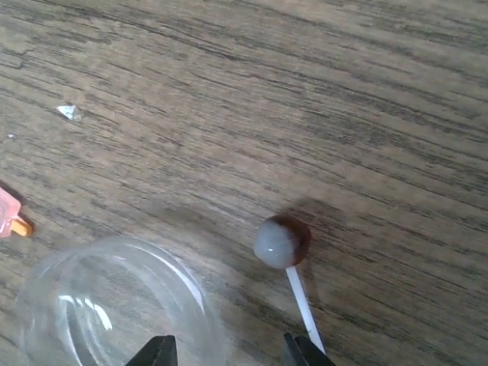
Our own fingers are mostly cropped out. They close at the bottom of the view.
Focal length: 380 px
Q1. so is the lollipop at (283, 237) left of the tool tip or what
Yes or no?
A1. No

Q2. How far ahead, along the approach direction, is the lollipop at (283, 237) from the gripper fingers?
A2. About 0.01 m, forward only.

